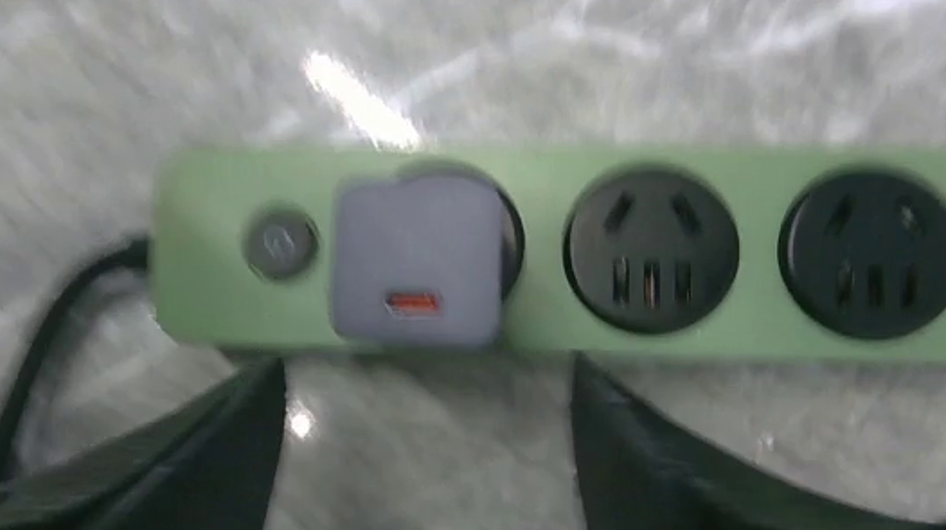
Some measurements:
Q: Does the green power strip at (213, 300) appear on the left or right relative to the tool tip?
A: Left
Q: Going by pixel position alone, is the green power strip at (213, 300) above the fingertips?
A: Yes
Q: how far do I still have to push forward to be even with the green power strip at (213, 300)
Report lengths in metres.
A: 0.018m
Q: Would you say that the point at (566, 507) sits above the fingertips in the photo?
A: No
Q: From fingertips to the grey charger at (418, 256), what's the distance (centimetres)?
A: 4.0cm
